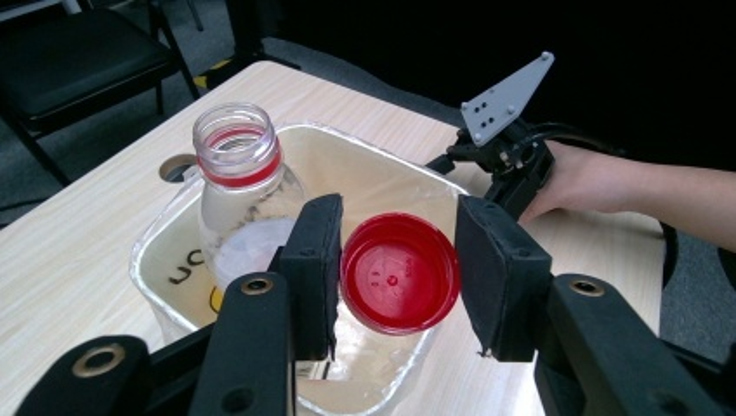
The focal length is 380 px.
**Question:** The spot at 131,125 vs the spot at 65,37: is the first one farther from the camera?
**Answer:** Yes.

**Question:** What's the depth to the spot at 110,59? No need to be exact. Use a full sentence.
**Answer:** The z-distance from the camera to the spot at 110,59 is 956 mm.

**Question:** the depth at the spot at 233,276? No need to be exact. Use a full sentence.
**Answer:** The distance between the lens and the spot at 233,276 is 183 mm.

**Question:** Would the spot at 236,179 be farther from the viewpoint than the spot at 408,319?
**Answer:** Yes.

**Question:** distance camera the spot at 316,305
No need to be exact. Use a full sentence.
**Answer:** The spot at 316,305 has a depth from the camera of 77 mm.

